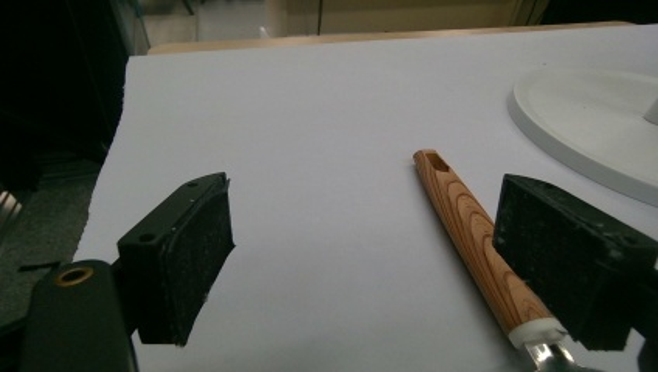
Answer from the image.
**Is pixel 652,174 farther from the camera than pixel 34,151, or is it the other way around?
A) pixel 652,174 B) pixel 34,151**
B

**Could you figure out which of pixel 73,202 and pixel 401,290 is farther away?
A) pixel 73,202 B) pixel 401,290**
A

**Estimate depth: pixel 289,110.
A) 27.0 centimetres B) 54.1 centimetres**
A

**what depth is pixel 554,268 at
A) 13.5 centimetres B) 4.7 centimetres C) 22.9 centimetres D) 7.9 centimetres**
D

